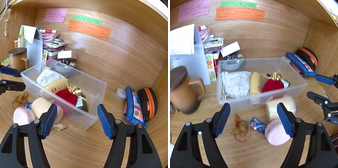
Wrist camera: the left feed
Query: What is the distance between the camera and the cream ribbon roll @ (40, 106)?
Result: 0.157 meters.
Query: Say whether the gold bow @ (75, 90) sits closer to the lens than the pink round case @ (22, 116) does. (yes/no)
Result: No.
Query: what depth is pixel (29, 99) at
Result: 0.213 meters.
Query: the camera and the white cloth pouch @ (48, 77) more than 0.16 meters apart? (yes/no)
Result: Yes.
